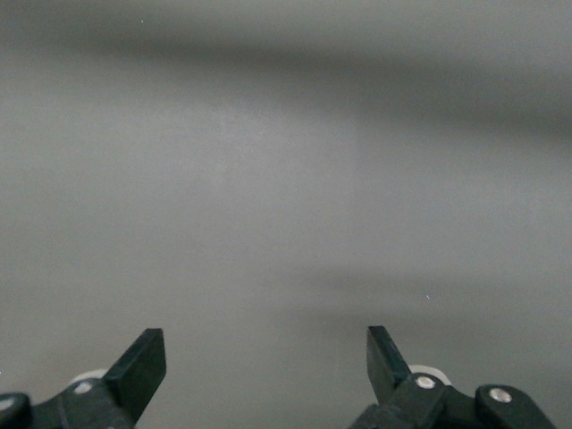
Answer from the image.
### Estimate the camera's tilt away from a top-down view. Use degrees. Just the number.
4

